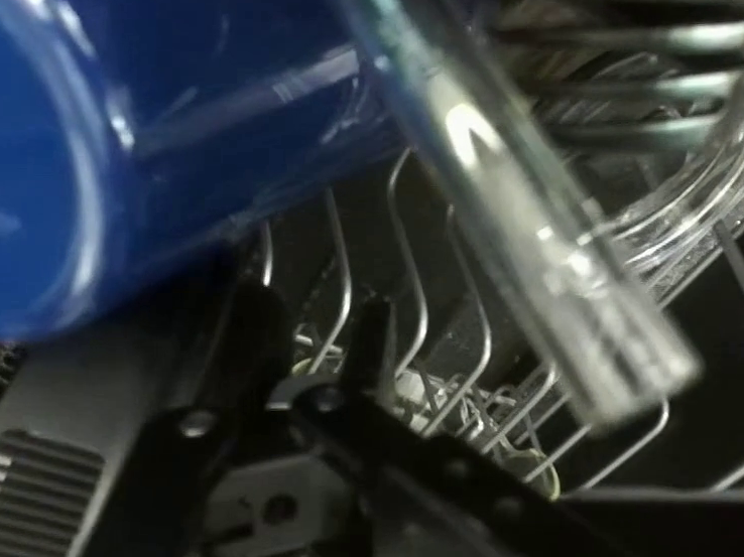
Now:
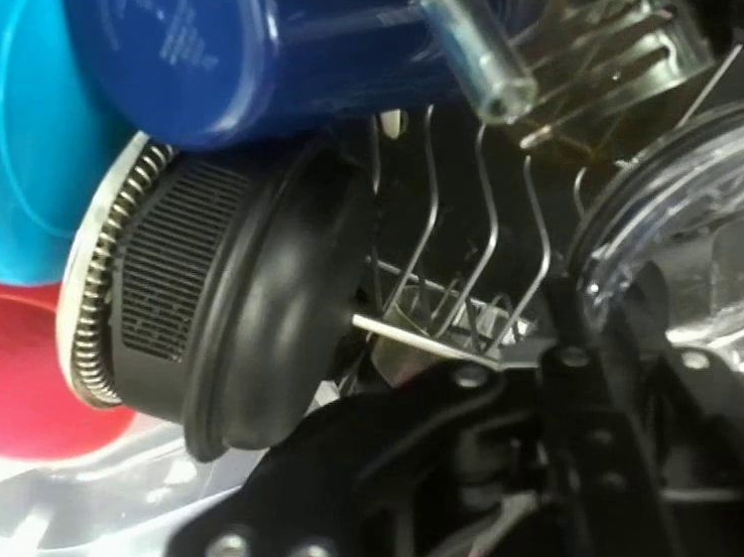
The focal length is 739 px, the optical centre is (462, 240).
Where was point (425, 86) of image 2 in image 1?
[347, 163]
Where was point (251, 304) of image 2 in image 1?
hidden
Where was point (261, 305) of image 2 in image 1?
hidden
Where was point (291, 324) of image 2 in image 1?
hidden
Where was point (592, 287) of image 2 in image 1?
moved
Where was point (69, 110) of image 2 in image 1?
out of view
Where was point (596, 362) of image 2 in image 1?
on the gripper
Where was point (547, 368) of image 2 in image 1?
on the gripper
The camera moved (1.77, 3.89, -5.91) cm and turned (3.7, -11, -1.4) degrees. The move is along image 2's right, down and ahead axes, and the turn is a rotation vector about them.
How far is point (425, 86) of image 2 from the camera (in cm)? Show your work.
Same point in image 1: (347, 163)
Lens distortion: small
Without the rotation = (347, 163) rotated by (-3.7, 11, 1.4) degrees = (491, 211)
Parallax in y = 211 - 86 = 125 px
Pixels from centre = 211 - 240 = -29 px
Depth = (focal length * move down - pixels from centre * move ahead) / parallax = (739 * 3.89 - (-29) * (-5.91)) / 125 = (2874.71 - 171.39) / 125 = 2703.32 / 125 = 21.6 cm
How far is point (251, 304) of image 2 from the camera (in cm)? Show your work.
Same point in image 1: hidden, so can't triangulate
Depth ≈ 18.0 cm
